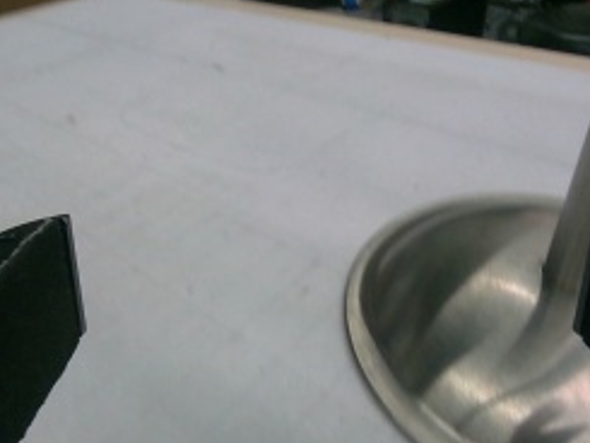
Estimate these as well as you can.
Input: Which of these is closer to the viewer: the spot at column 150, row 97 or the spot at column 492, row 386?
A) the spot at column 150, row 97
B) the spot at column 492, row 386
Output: B)
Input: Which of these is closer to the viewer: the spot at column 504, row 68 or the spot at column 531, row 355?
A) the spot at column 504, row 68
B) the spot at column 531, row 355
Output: B)
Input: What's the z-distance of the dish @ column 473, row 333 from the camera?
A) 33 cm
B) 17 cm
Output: B)
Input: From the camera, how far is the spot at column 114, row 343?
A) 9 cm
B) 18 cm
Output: B)
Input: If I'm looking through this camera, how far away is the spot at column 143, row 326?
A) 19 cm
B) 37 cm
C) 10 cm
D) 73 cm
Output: A)
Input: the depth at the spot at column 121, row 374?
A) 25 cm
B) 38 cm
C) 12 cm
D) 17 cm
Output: D)
